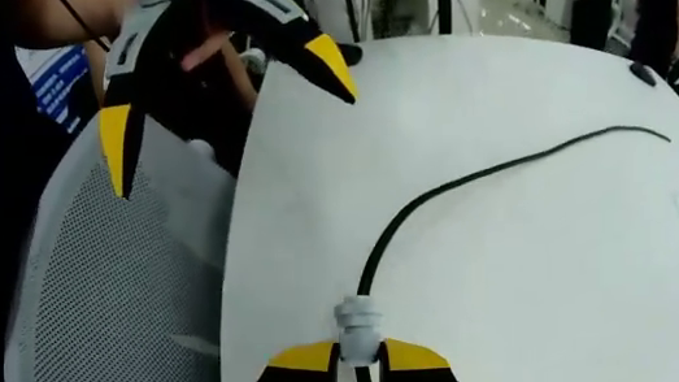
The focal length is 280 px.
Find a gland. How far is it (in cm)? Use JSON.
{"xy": [357, 330], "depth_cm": 11.0}
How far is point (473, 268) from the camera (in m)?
0.20
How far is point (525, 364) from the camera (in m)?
0.15
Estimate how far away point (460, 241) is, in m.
0.21
